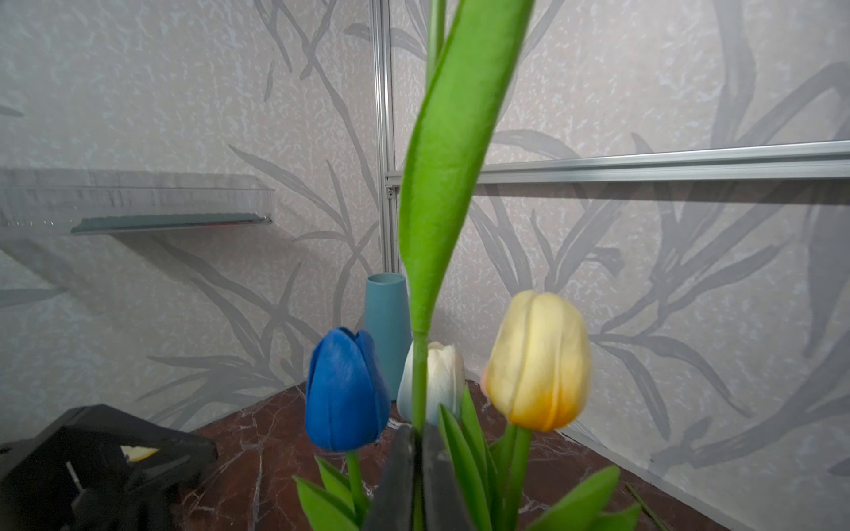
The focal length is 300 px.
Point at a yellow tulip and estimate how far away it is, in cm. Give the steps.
Location: (538, 363)
Edge pixels: (520, 426), (566, 301)
Apparent size = √((566 − 520)² + (426 − 301)²) = 133 px
Physical size ≈ 4.1 cm
Depth = focal length × physical size / apparent size = 300 × 4.1 / 133 = 9.2 cm
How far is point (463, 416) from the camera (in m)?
0.152
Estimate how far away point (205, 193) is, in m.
0.506
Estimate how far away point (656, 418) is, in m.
0.421
